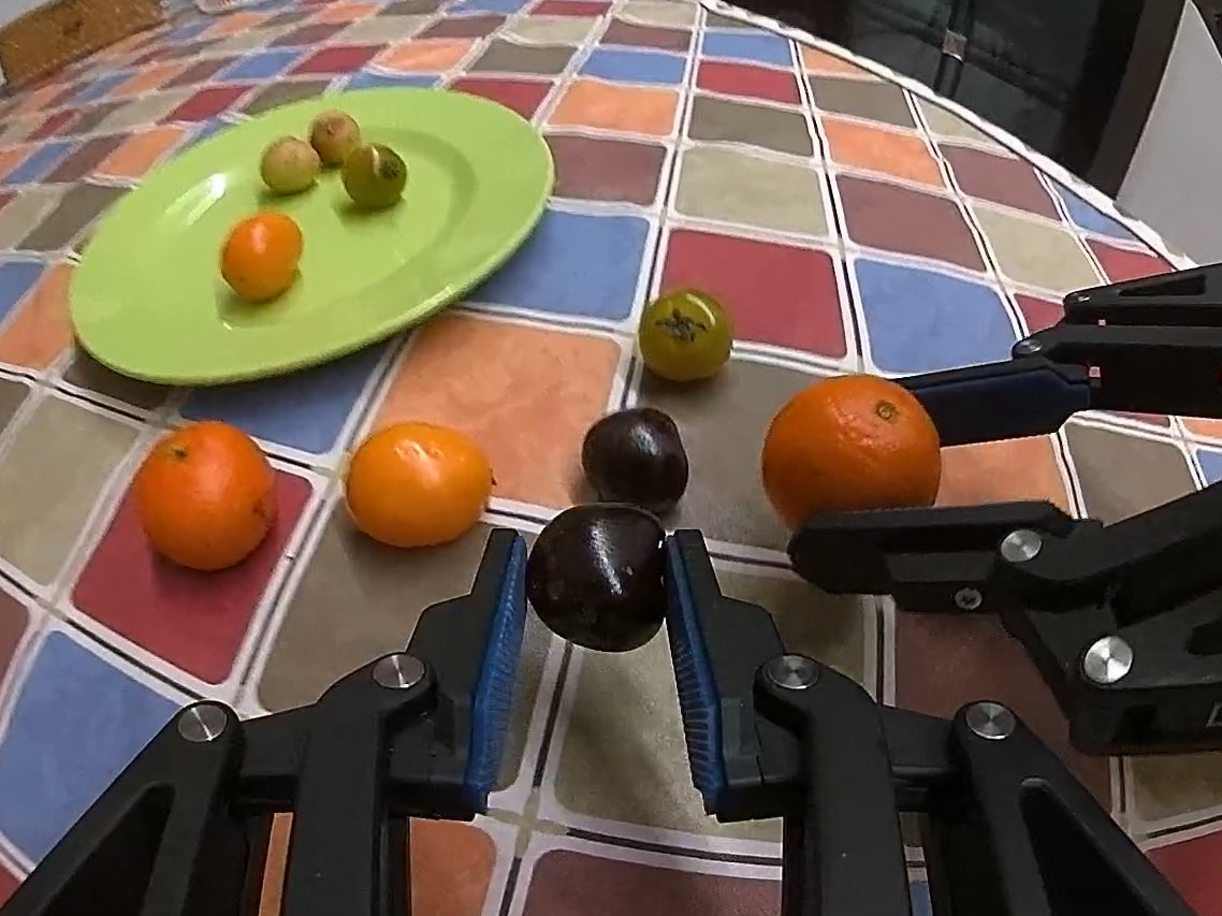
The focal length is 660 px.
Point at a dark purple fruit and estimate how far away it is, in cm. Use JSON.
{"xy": [598, 589], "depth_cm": 11.3}
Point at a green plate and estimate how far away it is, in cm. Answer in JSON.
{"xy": [157, 313], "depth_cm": 21.5}
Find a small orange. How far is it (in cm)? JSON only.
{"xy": [855, 444], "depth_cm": 12.3}
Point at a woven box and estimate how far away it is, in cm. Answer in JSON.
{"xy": [103, 12], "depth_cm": 59.3}
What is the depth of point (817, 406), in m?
0.130
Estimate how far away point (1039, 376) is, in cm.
12.2
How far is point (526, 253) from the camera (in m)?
0.251
